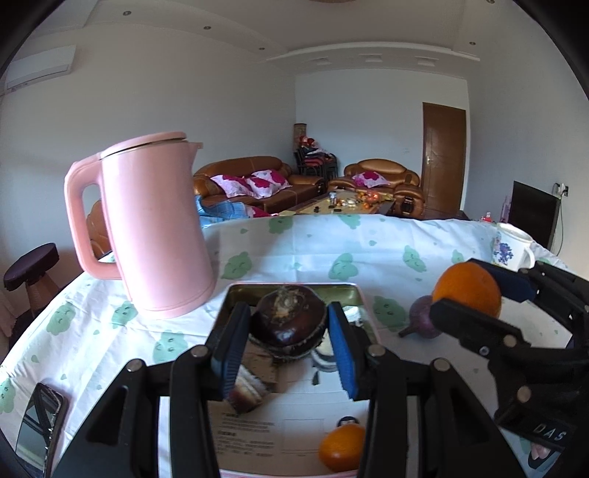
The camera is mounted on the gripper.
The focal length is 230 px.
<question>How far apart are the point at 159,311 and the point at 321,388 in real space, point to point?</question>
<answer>Best guess: 22.0 cm.</answer>
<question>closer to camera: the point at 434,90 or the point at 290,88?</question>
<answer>It's the point at 434,90.</answer>
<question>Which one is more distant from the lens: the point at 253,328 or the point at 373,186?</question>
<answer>It's the point at 373,186.</answer>
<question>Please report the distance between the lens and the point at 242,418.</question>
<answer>Approximately 14.5 cm.</answer>
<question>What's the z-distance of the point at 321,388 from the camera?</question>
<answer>It's about 17.3 cm away.</answer>
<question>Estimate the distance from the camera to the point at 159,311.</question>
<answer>Close to 25.4 cm.</answer>
